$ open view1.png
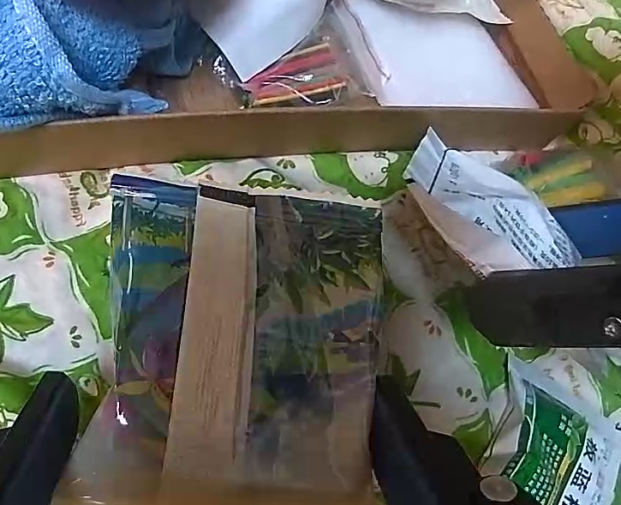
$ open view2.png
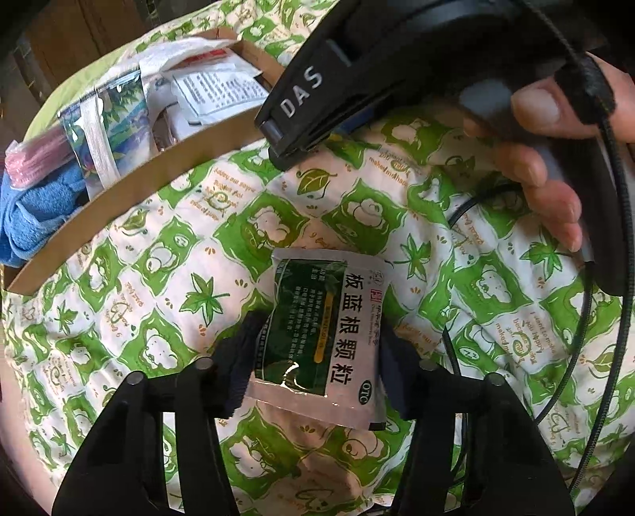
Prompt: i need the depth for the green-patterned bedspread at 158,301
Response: In camera coordinates, the green-patterned bedspread at 158,301 has a depth of 4.5 inches.

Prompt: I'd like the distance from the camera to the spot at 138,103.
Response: The camera depth at the spot at 138,103 is 3.9 inches.

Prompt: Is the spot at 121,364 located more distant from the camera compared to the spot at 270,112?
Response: yes

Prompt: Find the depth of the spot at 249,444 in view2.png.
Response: The spot at 249,444 in view2.png lies at roughly 3.6 inches from the camera.

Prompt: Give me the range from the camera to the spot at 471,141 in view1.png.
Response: The spot at 471,141 in view1.png appears at a camera distance of 7.9 inches.

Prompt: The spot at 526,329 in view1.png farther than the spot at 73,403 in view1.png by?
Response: The camera's distance to the spot at 526,329 in view1.png is greater than its distance to the spot at 73,403 in view1.png by 0.8 inches.

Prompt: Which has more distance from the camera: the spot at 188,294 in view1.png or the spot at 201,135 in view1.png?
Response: Ranking the spot at 201,135 in view1.png and the spot at 188,294 in view1.png by depth, the farther comes out as the spot at 201,135 in view1.png.

